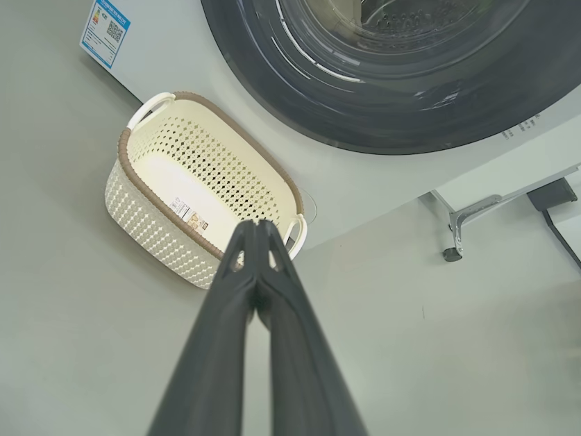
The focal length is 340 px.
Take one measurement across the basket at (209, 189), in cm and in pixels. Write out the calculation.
Actual size ≈ 24.7 cm
Opposite edges: (151, 253), (255, 141)
Size in the image = √((255 - 151)² + (253 - 141)²) = 153 px
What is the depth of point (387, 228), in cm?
103.7
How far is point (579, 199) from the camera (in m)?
2.998
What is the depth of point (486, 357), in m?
1.035
